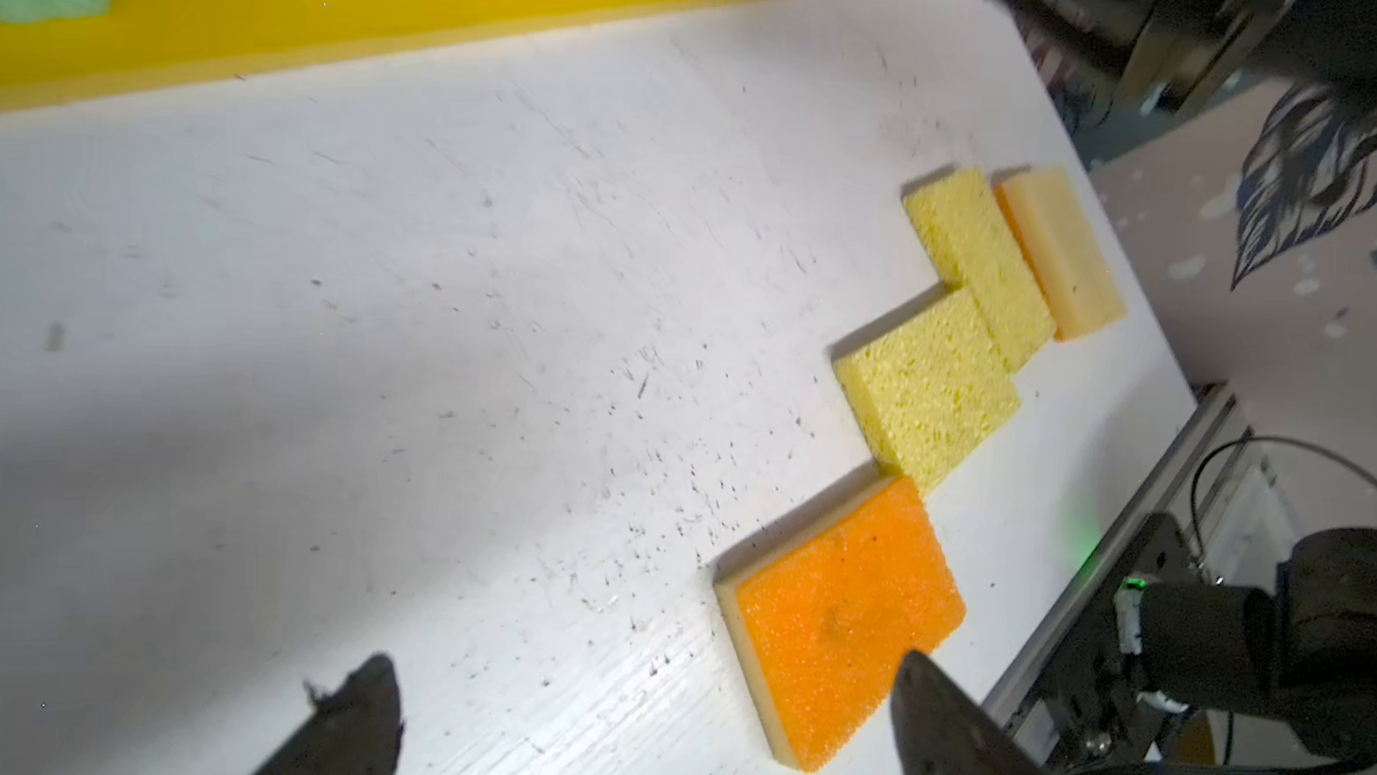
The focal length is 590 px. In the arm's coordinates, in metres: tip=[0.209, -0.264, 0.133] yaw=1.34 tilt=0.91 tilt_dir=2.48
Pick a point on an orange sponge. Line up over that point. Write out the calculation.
Orange sponge: at (848, 597)
Spot straight below the gripper: (461, 622)
Offset right in the image ≈ 0.156 m
Offset up in the image ≈ 0.003 m
Image right, in the arm's axes = (cos(yaw), sin(yaw)) = (cos(1.34), sin(1.34)) = (0.229, 0.973)
Image up, in the arm's axes = (-sin(yaw), cos(yaw)) = (-0.973, 0.229)
Move = offset right × image right + offset up × image up = 0.156 × (0.229, 0.973) + 0.003 × (-0.973, 0.229) = (0.033, 0.152) m
Target = tip + move = (0.209, -0.264) + (0.033, 0.152) = (0.242, -0.112) m
Length of the move = √(0.033² + 0.152²) = 0.156 m
Lined up to begin with (within 0.02 m)? 0.156 ≥ 0.02, so no
